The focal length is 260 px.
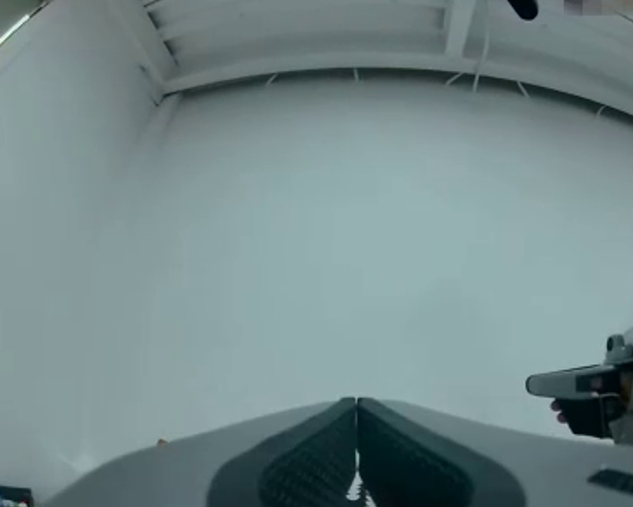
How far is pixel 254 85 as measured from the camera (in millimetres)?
1556

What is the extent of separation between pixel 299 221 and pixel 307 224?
4.3 cm

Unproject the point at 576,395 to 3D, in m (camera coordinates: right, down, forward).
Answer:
(0.271, 0.149, 0.174)

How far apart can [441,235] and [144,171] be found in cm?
161.9

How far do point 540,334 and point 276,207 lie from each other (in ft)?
3.950

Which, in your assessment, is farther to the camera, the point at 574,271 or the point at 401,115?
the point at 401,115

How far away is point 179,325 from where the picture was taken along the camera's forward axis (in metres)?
1.034

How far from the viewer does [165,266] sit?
1153mm

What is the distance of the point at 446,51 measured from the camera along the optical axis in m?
1.107

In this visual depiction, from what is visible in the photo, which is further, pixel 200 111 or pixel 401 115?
pixel 200 111

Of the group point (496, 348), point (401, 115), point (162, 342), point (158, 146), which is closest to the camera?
point (496, 348)

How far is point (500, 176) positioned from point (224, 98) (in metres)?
1.678

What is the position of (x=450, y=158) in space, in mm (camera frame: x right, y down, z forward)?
(616, -455, 1098)

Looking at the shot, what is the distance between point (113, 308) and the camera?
3.664ft

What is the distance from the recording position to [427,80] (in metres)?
1.327

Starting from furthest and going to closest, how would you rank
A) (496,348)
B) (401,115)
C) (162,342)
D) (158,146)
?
(158,146)
(401,115)
(162,342)
(496,348)

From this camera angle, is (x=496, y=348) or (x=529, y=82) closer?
(x=496, y=348)

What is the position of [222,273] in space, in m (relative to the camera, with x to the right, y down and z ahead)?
(-0.396, 0.082, 1.088)

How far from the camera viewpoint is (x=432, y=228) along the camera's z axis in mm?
992

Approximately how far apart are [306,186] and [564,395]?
3.721 ft

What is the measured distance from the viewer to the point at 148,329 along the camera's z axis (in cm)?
105.0

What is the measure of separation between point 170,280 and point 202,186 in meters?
0.492

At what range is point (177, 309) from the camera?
1062 millimetres
